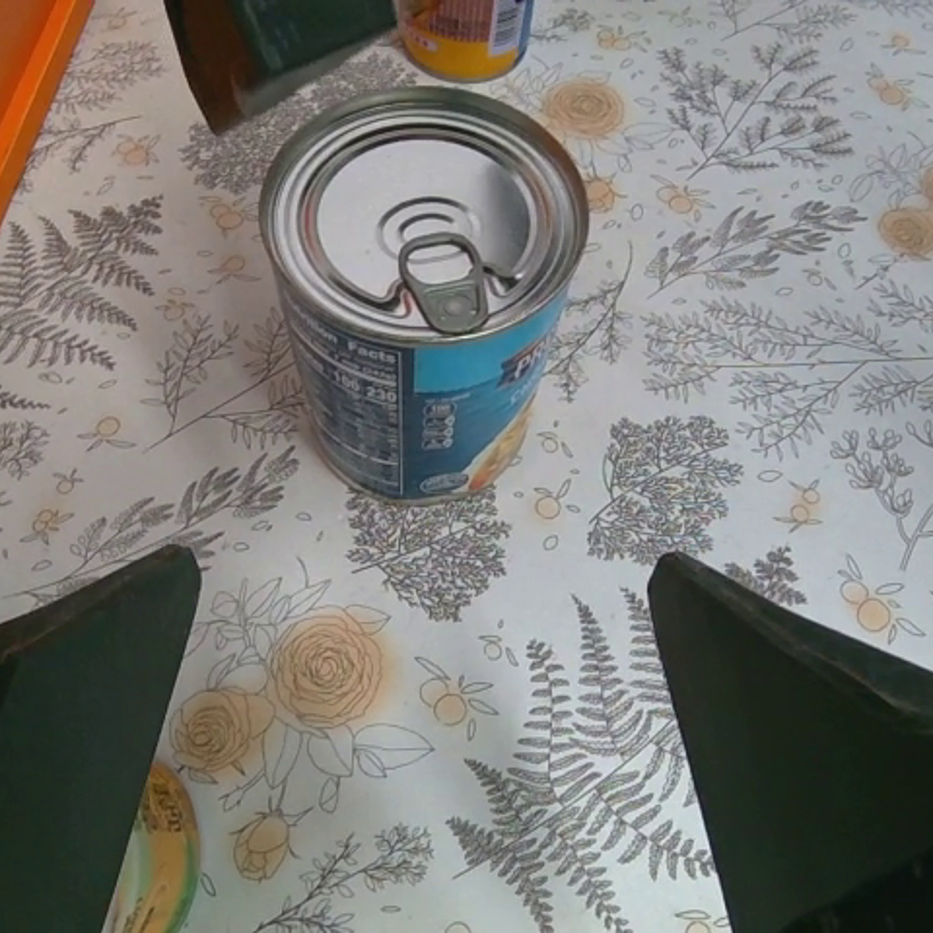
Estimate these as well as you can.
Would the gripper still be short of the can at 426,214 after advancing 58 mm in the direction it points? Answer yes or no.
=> Yes.
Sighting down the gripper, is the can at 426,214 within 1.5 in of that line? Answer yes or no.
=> Yes.
